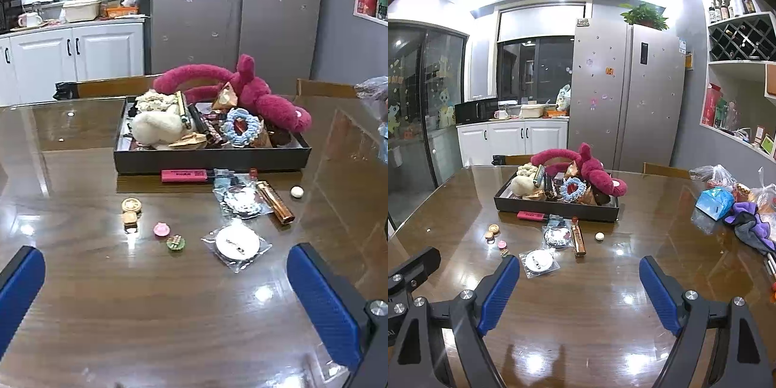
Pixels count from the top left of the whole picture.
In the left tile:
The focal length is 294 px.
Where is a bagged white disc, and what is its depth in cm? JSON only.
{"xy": [237, 244], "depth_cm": 32.8}
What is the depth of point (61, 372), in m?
0.205
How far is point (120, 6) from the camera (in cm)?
173.4
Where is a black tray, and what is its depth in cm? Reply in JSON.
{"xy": [208, 160], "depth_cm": 43.6}
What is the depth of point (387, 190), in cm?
40.9
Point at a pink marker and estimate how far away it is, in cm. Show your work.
Position in the image: (184, 174)
Endpoints: (160, 176), (213, 176)
Size in the image = 213 − 160 = 53 px
Physical size ≈ 7.8 cm
Distance = focal length × physical size / size in the image = 294 × 7.8 / 53 = 43.3 cm
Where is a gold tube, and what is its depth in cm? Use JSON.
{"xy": [276, 202], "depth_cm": 37.6}
